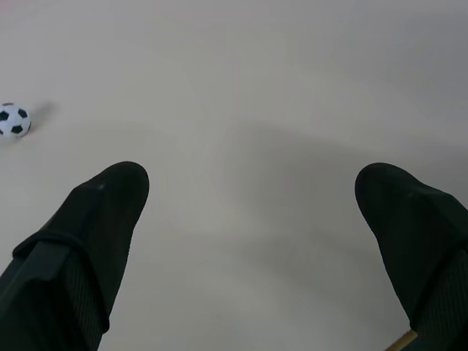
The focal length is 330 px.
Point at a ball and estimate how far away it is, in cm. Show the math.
Location: (11, 119)
Edges: (2, 136), (18, 105)
Apparent size = sqrt((18 - 2)**2 + (136 - 105)**2) = 35 px
Real size ~ 2.4 cm
Depth = focal length * real size / apparent size = 330 * 2.4 / 35 = 22.6 cm
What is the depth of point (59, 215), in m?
0.07
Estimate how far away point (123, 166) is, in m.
0.10
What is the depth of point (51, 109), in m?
0.23
